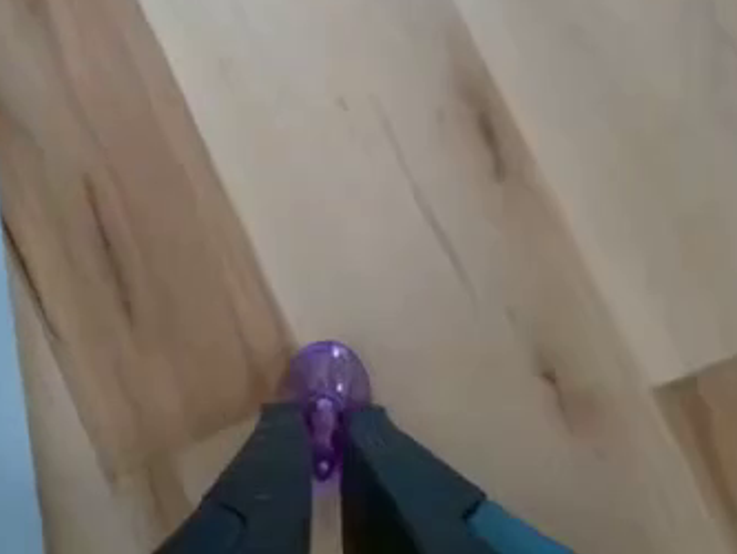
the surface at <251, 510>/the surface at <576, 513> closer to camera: The surface at <251, 510>
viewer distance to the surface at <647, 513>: 8.8 cm
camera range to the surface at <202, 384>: 9.7 cm
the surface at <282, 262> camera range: 9.6 cm
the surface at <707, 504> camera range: 8.7 cm
